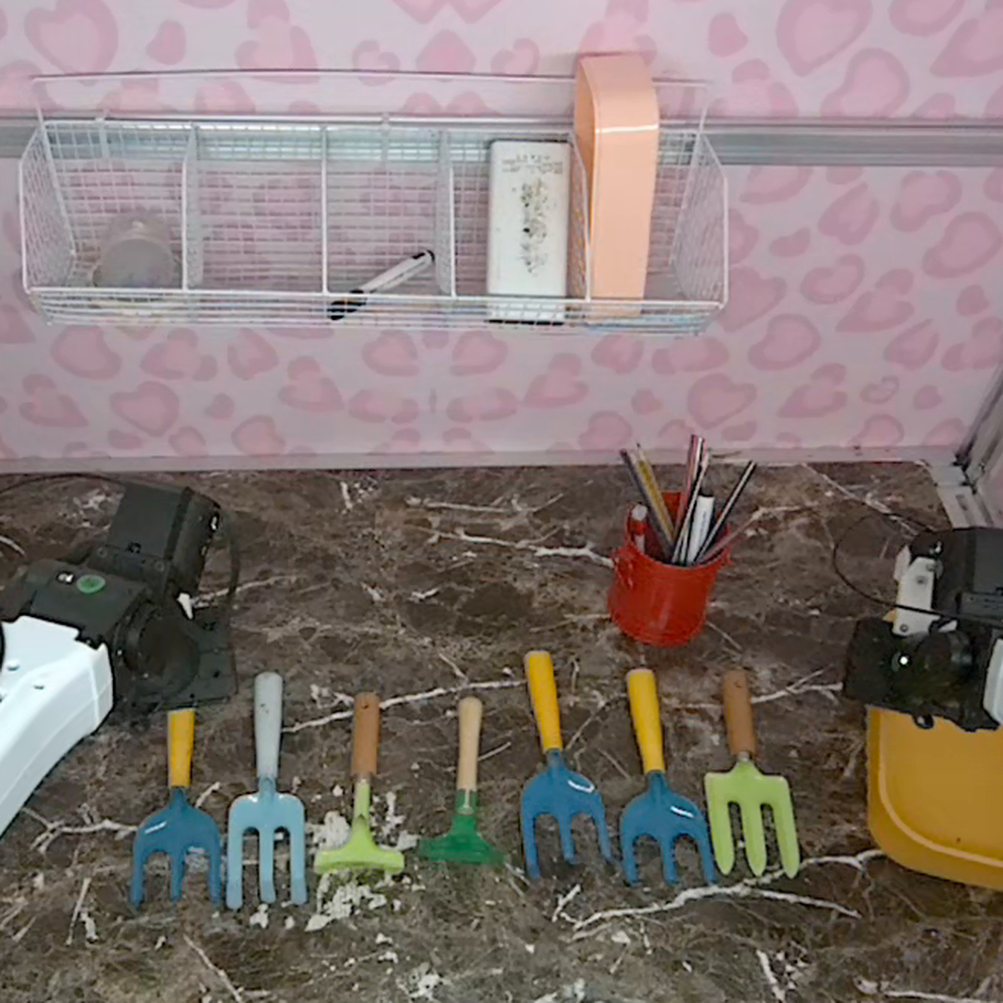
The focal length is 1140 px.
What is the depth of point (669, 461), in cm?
104.1
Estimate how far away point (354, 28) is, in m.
0.927
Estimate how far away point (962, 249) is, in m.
1.082
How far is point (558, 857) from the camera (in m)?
0.942
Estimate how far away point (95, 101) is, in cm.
96.7
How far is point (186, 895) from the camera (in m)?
0.927
